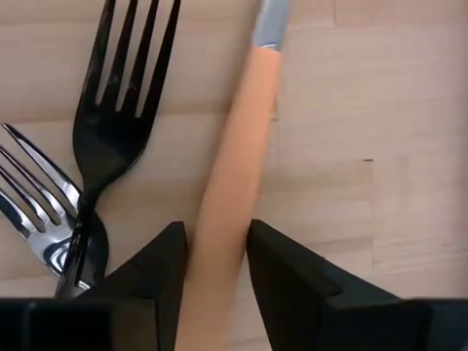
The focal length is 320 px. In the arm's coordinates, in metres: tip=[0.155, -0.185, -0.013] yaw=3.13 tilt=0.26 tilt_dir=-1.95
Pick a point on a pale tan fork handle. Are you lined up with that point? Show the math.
Pale tan fork handle: at (235, 146)
Where the gripper would land: (219, 229)
Offset right in the image ≈ 0.003 m
Offset up in the image ≈ 0.029 m
Image right, in the arm's axes = (cos(yaw), sin(yaw)) = (cos(3.13), sin(3.13)) = (-1.000, 0.012)
Image up, in the arm's axes = (-sin(yaw), cos(yaw)) = (-0.012, -1.000)
Move = offset right × image right + offset up × image up = 0.003 × (-1.000, 0.012) + 0.029 × (-0.012, -1.000) = (-0.003, -0.029) m
New position = tip + move = (0.155, -0.185) + (-0.003, -0.029) = (0.152, -0.214) m
Length of the move = √((-0.003)² + (-0.029)²) = 0.029 m
Lined up (within 0.02 m)? 0.029 ≥ 0.02, so no
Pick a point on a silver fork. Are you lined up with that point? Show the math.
Silver fork: at (53, 241)
Where the gripper would land: (219, 229)
Offset right in the image ≈ -0.055 m
Offset up in the image ≈ -0.001 m
Image right, in the arm's axes = (cos(yaw), sin(yaw)) = (cos(3.13), sin(3.13)) = (-1.000, 0.012)
Image up, in the arm's axes = (-sin(yaw), cos(yaw)) = (-0.012, -1.000)
Move = offset right × image right + offset up × image up = -0.055 × (-1.000, 0.012) + (-0.001) × (-0.012, -1.000) = (0.055, 0.000) m
New position = tip + move = (0.155, -0.185) + (0.055, 0.000) = (0.210, -0.185) m
Length of the move = √(0.055² + 0.000²) = 0.055 m
Lined up (within 0.02 m)? 0.055 ≥ 0.02, so no
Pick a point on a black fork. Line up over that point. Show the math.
Black fork: at (113, 107)
Where the gripper would land: (219, 229)
Offset right in the image ≈ -0.034 m
Offset up in the image ≈ 0.042 m
Image right, in the arm's axes = (cos(yaw), sin(yaw)) = (cos(3.13), sin(3.13)) = (-1.000, 0.012)
Image up, in the arm's axes = (-sin(yaw), cos(yaw)) = (-0.012, -1.000)
Move = offset right × image right + offset up × image up = -0.034 × (-1.000, 0.012) + 0.042 × (-0.012, -1.000) = (0.033, -0.042) m
New position = tip + move = (0.155, -0.185) + (0.033, -0.042) = (0.188, -0.227) m
Length of the move = √(0.033² + (-0.042)²) = 0.053 m
Lined up already (within 0.02 m)? 0.053 ≥ 0.02, so no
